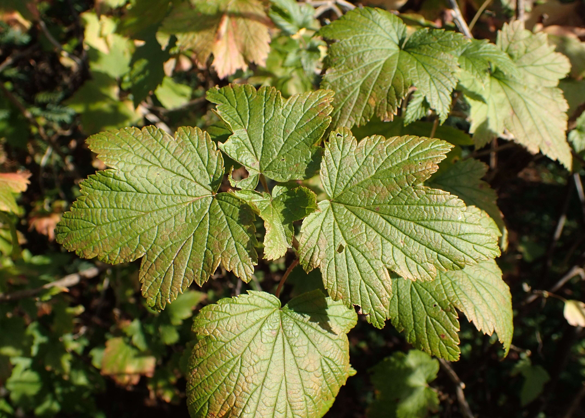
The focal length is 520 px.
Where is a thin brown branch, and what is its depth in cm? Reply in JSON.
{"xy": [285, 277], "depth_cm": 19.4}
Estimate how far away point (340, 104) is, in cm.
20.5
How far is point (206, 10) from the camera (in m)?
0.253
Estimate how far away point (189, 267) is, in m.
0.174
